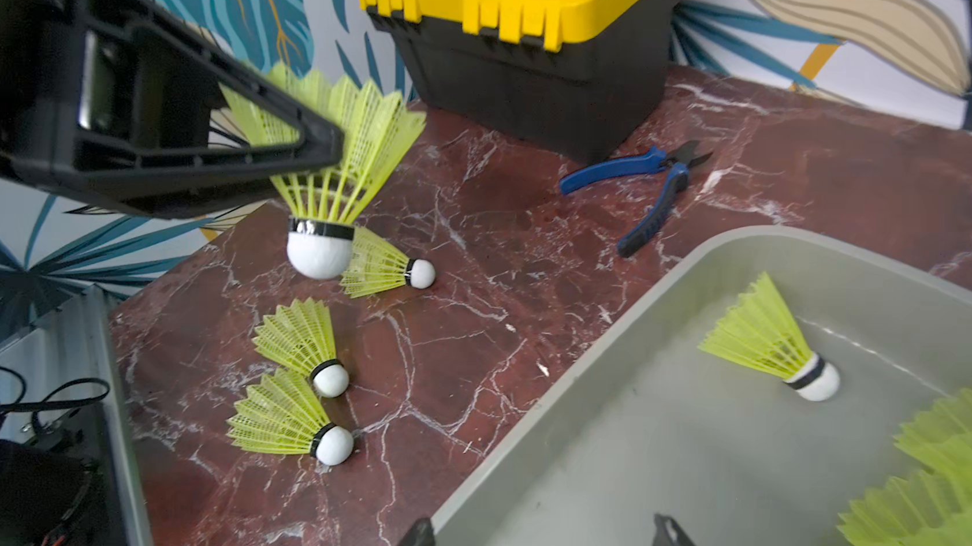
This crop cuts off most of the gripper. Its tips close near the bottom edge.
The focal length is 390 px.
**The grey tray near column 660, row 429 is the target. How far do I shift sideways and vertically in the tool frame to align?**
Right: 8.0 cm; down: 9.5 cm

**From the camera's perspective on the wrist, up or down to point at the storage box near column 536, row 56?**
Up

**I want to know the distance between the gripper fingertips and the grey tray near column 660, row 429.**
~19.0 cm

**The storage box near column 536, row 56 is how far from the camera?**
~34.5 cm

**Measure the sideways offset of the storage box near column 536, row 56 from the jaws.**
Left: 0.7 cm

